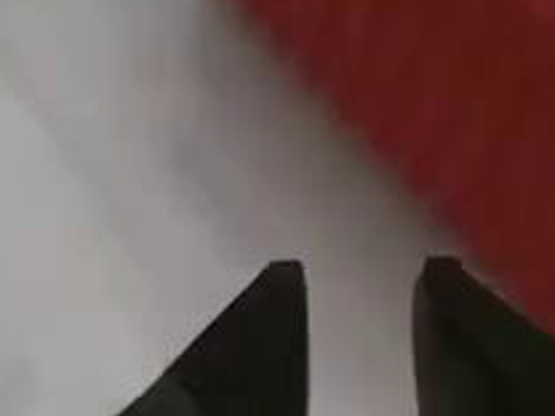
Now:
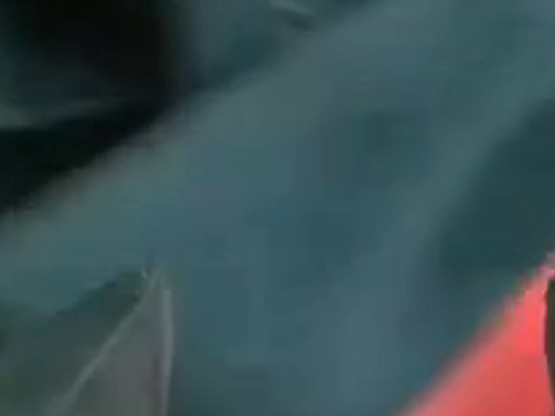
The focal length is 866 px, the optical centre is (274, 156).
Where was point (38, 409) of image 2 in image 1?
on the gripper
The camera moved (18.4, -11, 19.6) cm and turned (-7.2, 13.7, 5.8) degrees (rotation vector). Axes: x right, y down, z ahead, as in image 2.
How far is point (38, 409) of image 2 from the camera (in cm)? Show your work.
In image 1: it moves with the camera, so can't triangulate
Depth ≈ 6.7 cm
